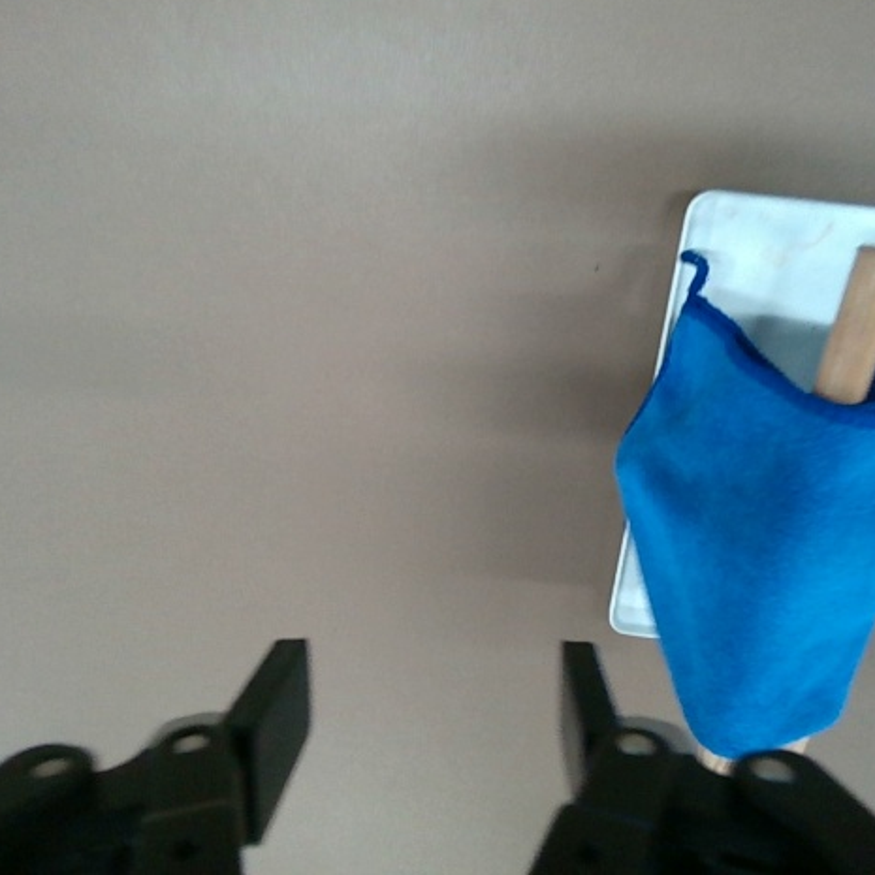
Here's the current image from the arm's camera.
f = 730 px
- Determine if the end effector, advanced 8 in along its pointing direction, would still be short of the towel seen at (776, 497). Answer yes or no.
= no
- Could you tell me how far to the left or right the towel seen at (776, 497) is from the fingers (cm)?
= right by 11.2
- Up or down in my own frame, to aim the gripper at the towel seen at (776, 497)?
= up
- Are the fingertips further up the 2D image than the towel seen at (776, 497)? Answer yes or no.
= no
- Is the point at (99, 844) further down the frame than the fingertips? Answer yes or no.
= yes
